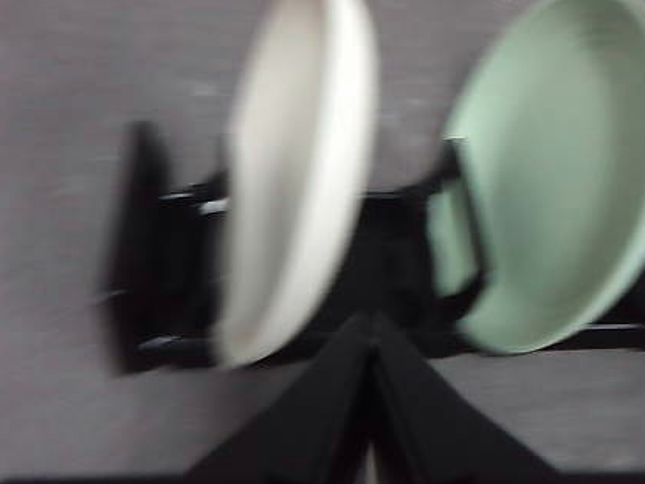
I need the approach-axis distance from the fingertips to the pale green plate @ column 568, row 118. Approx. 28.5 cm
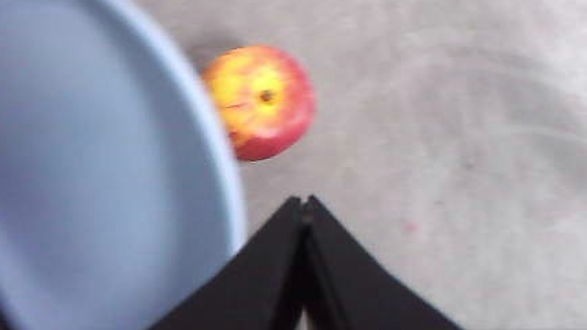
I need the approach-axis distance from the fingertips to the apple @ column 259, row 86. Approx. 26.2 cm
